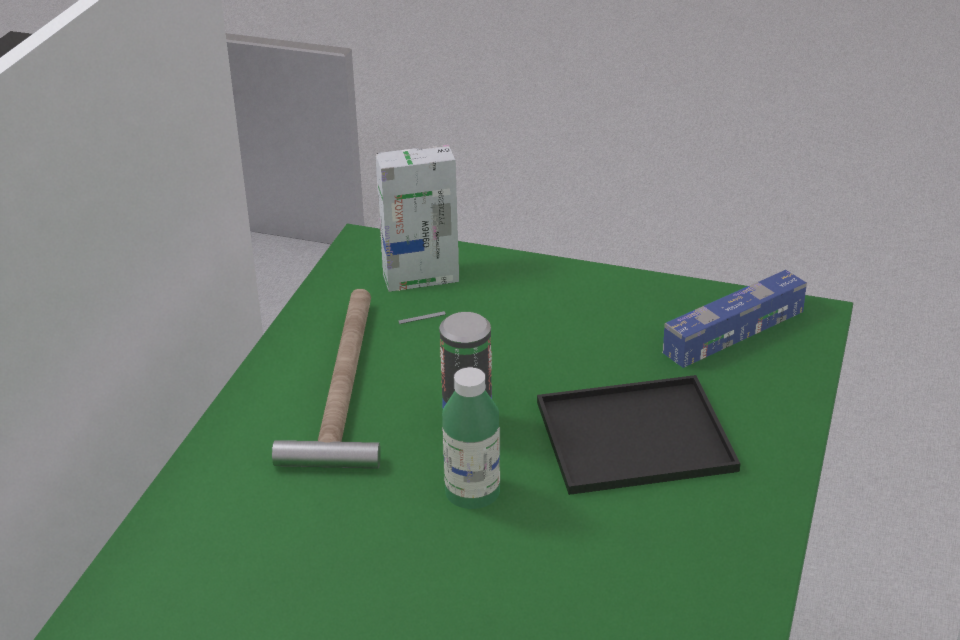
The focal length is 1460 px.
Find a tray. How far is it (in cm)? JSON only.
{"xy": [635, 434], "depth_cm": 155.8}
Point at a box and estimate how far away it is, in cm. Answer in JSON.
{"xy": [733, 318], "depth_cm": 166.9}
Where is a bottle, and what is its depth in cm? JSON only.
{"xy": [471, 442], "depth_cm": 142.1}
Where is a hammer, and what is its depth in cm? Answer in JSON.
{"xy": [336, 407], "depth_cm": 156.9}
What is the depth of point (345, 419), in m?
1.569
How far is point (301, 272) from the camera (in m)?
3.323
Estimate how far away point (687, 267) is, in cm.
331.4
